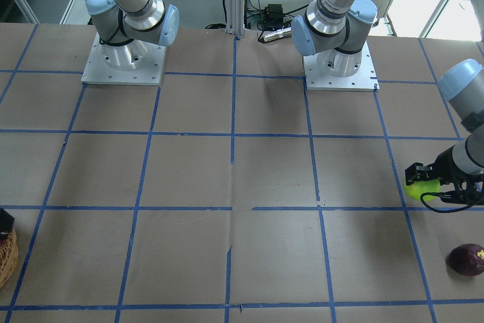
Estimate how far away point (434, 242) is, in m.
0.833
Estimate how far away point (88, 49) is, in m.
1.117
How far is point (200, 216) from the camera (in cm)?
83.7
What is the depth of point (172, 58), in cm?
111.8
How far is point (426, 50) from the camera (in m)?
1.204
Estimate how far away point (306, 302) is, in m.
0.745
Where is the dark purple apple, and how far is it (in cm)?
(467, 259), 74.6 cm
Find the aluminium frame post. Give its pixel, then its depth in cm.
(235, 25), 115.8 cm
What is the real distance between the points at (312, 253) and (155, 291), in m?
0.389
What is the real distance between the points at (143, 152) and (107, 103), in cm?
22.7
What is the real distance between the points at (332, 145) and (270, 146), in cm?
19.0
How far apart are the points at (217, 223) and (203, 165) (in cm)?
17.9
